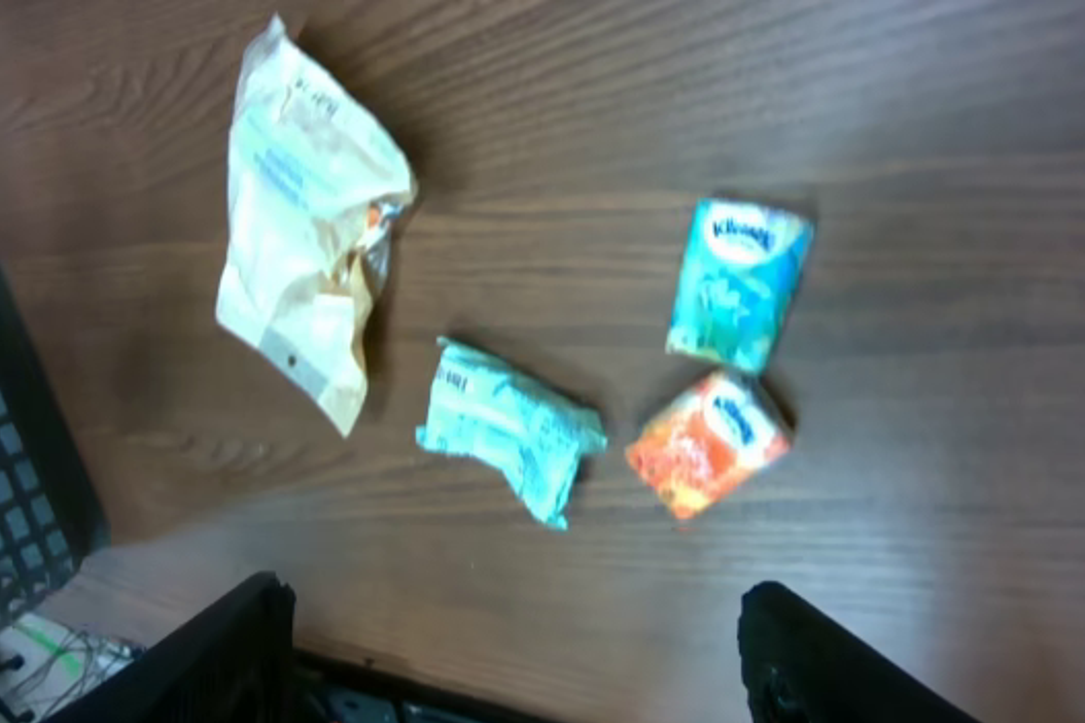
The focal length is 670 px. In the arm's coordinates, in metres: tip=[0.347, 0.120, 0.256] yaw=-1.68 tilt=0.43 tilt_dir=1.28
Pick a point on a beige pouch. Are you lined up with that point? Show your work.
Beige pouch: pixel (322, 184)
Spot straight below the gripper: (755, 277)
Error right in the image: about -0.218 m
Error up in the image: about 0.035 m
Image right, in the arm's axes = (cos(yaw), sin(yaw)) = (cos(-1.68), sin(-1.68)) = (-0.109, -0.994)
Image up, in the arm's axes = (-sin(yaw), cos(yaw)) = (0.994, -0.109)
Move = error right * image right + error up * image up = -0.218 * (-0.109, -0.994) + 0.035 * (0.994, -0.109) = (0.059, 0.213) m
New position = tip + move = (0.347, 0.120) + (0.059, 0.213) = (0.406, 0.333) m
Length of the move = sqrt(0.059^2 + 0.213^2) = 0.221 m
Lined up (within 0.02 m)? 0.221 >= 0.02, so no
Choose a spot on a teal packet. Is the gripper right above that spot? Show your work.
Teal packet: pixel (501, 421)
Spot straight below the gripper: (755, 277)
Error right in the image: about -0.133 m
Error up in the image: about -0.099 m
Image right, in the arm's axes = (cos(yaw), sin(yaw)) = (cos(-1.68), sin(-1.68)) = (-0.109, -0.994)
Image up, in the arm's axes = (-sin(yaw), cos(yaw)) = (0.994, -0.109)
Move = error right * image right + error up * image up = -0.133 * (-0.109, -0.994) + (-0.099) * (0.994, -0.109) = (-0.084, 0.143) m
New position = tip + move = (0.347, 0.120) + (-0.084, 0.143) = (0.263, 0.263) m
Length of the move = sqrt((-0.084)^2 + 0.143^2) = 0.166 m
Lined up (within 0.02 m)? 0.166 >= 0.02, so no
